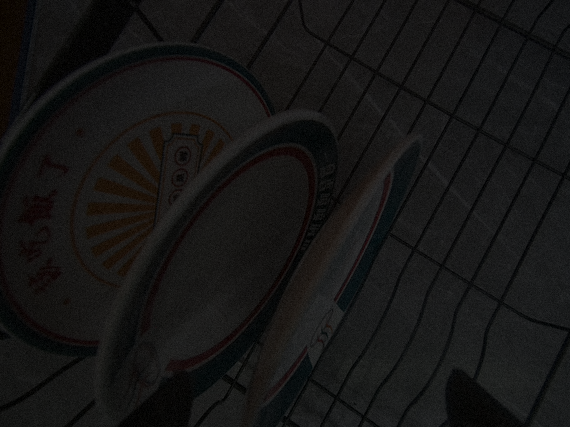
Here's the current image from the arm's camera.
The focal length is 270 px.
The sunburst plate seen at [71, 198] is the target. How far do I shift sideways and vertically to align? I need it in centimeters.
Left by 10.9 cm and up by 4.8 cm.
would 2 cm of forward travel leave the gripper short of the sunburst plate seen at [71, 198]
Yes.
